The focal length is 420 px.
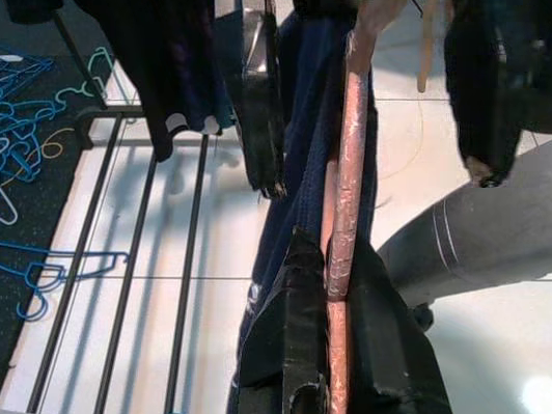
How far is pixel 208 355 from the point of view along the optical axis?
0.81 metres

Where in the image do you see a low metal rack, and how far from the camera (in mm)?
(136, 243), 931 mm

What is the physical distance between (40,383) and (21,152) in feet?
1.92

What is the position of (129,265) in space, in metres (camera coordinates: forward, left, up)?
(0.903, 0.318, -0.126)

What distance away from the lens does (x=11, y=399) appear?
2.440ft

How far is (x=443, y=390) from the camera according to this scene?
0.06 metres

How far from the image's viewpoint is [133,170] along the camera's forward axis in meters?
1.05

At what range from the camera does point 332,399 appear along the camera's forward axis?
66mm

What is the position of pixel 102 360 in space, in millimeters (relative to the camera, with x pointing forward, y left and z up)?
(792, 330, -292)

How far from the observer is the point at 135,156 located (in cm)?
108.0

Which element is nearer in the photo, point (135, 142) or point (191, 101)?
point (191, 101)

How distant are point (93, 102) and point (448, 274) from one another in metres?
1.09

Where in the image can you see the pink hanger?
(348, 164)

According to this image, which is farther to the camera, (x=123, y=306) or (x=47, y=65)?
(x=47, y=65)

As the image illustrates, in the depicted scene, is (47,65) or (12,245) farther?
(47,65)

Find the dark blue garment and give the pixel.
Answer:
(299,132)

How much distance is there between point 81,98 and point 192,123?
45.4cm

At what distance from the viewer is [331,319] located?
0.237ft

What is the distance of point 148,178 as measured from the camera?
3.369ft
